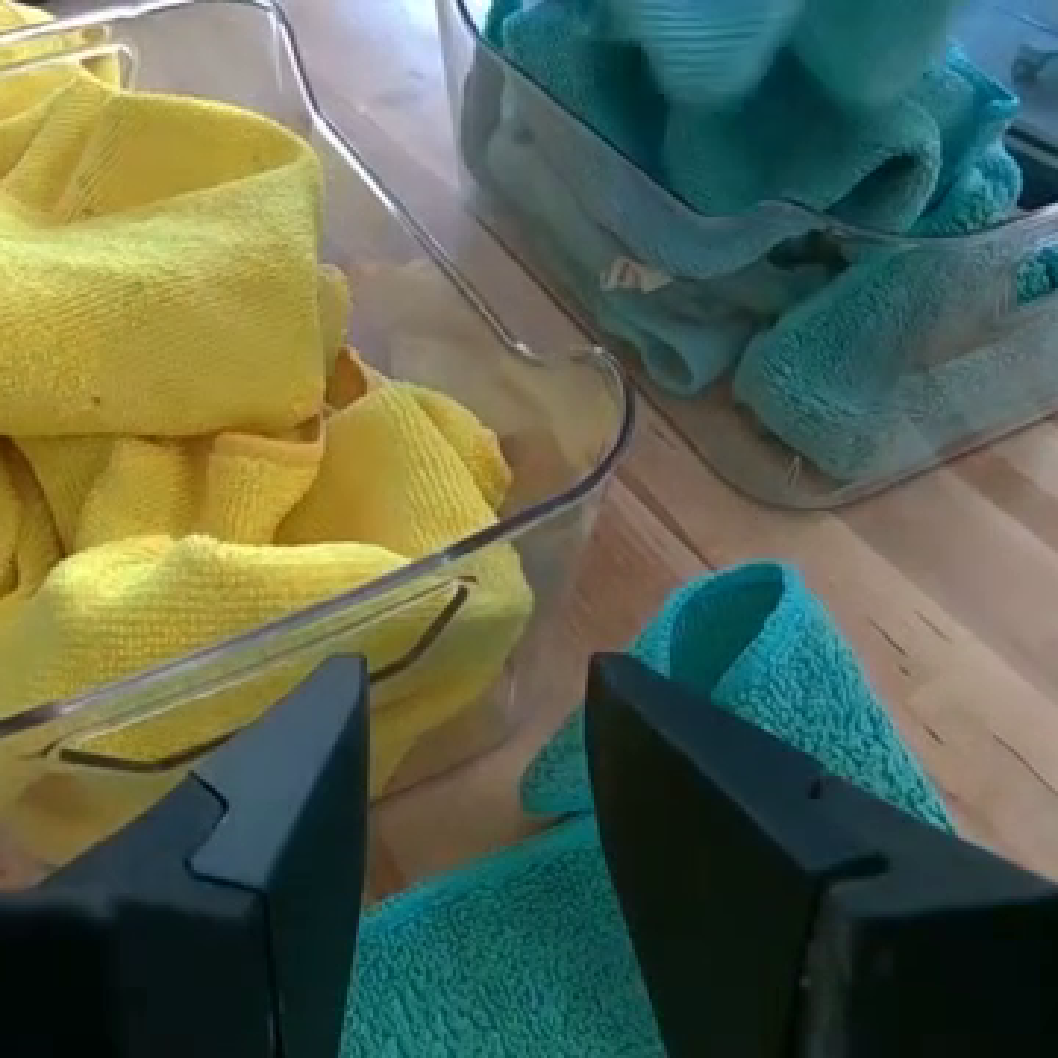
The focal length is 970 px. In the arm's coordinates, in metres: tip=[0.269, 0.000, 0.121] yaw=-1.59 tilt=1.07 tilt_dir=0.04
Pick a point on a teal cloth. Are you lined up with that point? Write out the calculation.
Teal cloth: at (495, 968)
Going straight down, the gripper lands at: (504, 1020)
Gap right in the picture ≈ -0.002 m
Gap up in the picture ≈ 0.010 m
Picture right, in the arm's axes = (cos(yaw), sin(yaw)) = (cos(-1.59), sin(-1.59)) = (-0.019, -1.000)
Picture up, in the arm's axes = (-sin(yaw), cos(yaw)) = (1.000, -0.019)
Move = gap right × picture right + gap up × picture up = -0.002 × (-0.019, -1.000) + 0.010 × (1.000, -0.019) = (0.010, 0.002) m
Goal = tip + move = (0.269, 0.000) + (0.010, 0.002) = (0.279, 0.002) m
Distance to move = √(0.010² + 0.002²) = 0.010 m
Lined up (within 0.02 m)? 0.010 < 0.02, so yes
